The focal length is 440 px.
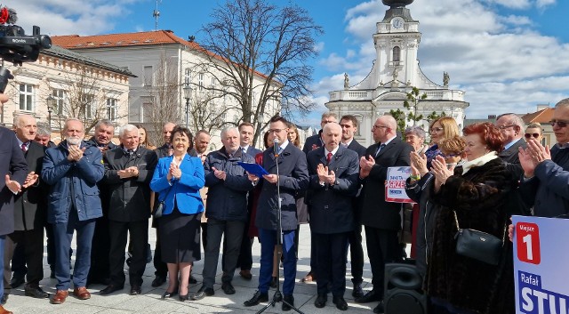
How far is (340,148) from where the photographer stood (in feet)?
17.8

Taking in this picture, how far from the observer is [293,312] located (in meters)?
5.03

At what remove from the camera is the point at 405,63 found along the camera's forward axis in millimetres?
71125

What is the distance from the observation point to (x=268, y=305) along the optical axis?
4.82 m

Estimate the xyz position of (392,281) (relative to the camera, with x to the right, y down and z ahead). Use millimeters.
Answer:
(1095, 1261, 4445)

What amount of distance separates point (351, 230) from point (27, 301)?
3975 mm

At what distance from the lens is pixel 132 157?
578 centimetres

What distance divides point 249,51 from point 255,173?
83.5 feet

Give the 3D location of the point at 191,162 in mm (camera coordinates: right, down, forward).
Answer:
(-1164, 67, 5496)

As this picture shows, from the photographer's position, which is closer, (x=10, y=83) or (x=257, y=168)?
(x=257, y=168)

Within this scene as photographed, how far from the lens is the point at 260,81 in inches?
2628

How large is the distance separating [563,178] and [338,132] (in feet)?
8.69

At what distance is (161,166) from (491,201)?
374 centimetres

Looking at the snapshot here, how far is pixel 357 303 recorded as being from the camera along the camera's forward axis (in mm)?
5406

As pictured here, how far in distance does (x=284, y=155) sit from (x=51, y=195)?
2.88 meters

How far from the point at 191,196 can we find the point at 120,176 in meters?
0.93

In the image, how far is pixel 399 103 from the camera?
221 feet

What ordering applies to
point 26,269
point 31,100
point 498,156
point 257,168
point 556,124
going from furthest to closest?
point 31,100, point 26,269, point 257,168, point 498,156, point 556,124

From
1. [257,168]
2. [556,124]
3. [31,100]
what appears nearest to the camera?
[556,124]

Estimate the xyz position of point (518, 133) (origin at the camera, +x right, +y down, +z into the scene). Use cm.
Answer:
(269, -27, 504)

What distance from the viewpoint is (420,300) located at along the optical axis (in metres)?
4.26

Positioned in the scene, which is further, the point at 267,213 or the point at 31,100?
the point at 31,100

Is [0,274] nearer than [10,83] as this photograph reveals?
Yes
